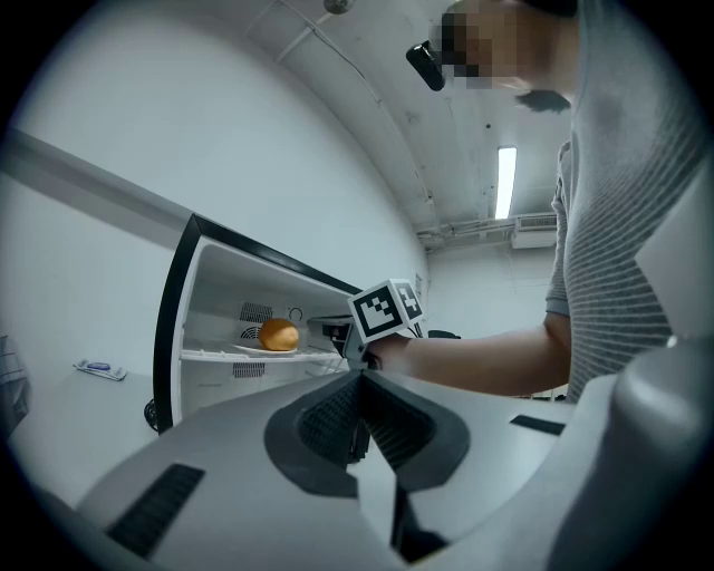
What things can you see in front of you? I can see an open fridge with a round, golden-brown item on a plate, a person in a grey top, a cube with black-and-white markers, and a ceiling light.
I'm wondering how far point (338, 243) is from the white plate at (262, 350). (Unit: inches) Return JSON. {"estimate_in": 44.5}
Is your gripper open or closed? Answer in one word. Closed
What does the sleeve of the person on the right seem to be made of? It seems to be made of soft, ribbed grey fabric.
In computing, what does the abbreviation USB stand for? Universal Serial Bus
